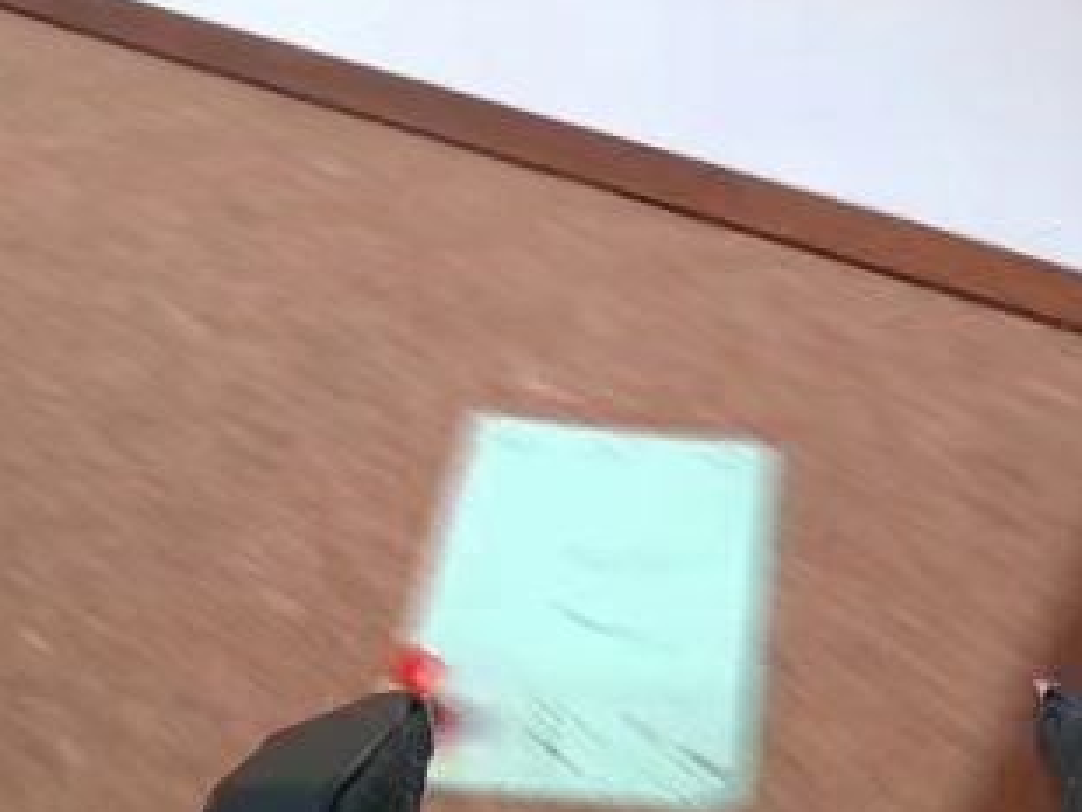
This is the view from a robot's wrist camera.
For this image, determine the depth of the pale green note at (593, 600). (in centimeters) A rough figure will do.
20
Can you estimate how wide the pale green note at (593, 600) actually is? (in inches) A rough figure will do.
2
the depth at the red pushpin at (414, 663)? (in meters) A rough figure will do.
0.19
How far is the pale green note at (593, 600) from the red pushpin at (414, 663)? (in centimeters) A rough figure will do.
3
